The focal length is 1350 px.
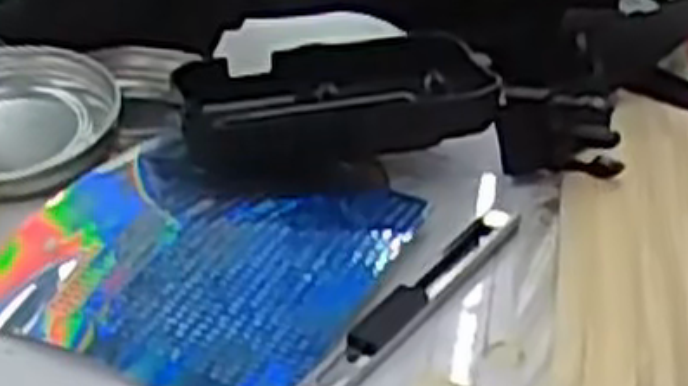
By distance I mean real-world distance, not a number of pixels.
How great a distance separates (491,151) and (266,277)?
4.67 inches

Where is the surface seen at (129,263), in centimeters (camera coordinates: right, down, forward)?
(-6.4, 2.1, 40.1)

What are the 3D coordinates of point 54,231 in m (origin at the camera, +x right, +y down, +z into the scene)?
(-0.089, 0.012, 0.416)

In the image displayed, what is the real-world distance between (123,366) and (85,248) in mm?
53

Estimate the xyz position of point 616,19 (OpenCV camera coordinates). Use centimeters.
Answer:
(11.2, -7.1, 55.5)

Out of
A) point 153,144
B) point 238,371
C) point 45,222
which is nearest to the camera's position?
point 238,371

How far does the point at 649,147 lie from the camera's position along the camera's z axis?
0.507 m

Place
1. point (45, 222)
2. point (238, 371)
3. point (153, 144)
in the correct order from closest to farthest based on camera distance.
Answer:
point (238, 371) < point (45, 222) < point (153, 144)

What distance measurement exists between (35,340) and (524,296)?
148 mm

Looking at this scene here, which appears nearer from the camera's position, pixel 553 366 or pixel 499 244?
pixel 553 366

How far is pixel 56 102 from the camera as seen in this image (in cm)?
49.5

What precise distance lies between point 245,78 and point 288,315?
0.387 feet

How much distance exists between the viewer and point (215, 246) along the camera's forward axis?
41.1 cm

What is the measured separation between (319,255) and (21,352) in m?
0.094

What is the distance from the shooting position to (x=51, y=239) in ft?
1.349

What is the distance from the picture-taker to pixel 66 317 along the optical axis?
381 millimetres

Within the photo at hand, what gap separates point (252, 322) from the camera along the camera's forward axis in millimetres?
387

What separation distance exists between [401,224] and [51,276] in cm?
11.4

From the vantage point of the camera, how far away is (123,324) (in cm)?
37.9

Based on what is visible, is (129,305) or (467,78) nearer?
(129,305)

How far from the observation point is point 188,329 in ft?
1.247

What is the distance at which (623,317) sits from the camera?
0.393 meters

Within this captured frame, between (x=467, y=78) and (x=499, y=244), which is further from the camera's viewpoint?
(x=467, y=78)
